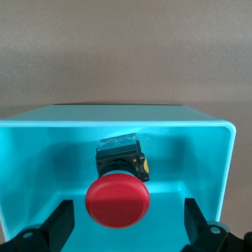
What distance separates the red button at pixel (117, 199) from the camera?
11.9 cm
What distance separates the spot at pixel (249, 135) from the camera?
18.9 cm
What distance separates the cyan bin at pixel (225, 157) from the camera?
12.0 cm
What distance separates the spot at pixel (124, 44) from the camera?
16.4 cm
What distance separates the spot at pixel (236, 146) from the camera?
19.3 cm
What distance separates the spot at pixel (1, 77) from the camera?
17.4 cm
